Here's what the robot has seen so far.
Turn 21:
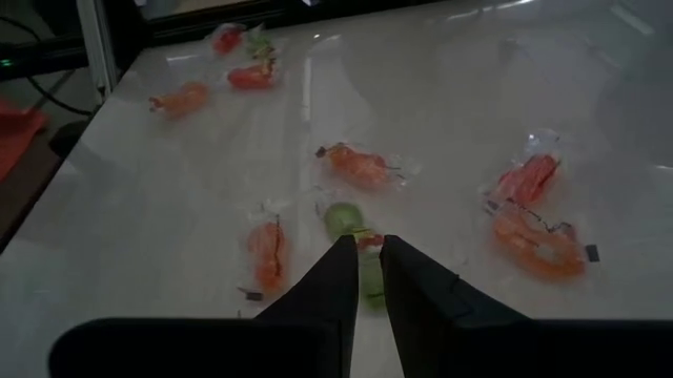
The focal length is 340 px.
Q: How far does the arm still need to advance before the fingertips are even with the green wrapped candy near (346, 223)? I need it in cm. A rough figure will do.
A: 10
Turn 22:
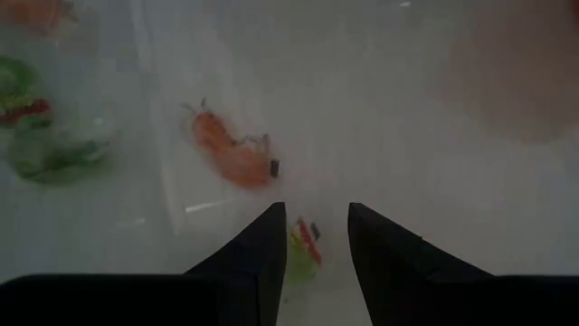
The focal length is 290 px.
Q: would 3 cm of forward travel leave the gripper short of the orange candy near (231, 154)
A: yes
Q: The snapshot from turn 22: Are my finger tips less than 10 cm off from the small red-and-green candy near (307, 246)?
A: yes
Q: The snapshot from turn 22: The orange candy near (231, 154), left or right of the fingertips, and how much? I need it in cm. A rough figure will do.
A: left by 4
